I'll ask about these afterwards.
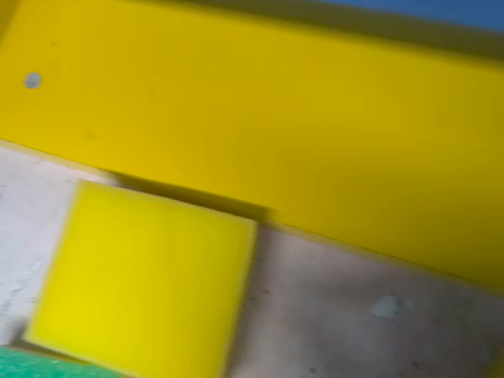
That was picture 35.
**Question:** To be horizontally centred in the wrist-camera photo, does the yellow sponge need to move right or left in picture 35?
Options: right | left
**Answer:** right

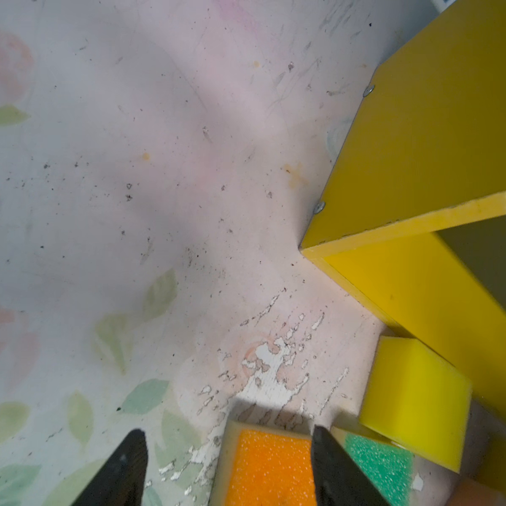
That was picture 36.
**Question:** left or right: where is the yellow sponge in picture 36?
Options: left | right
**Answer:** right

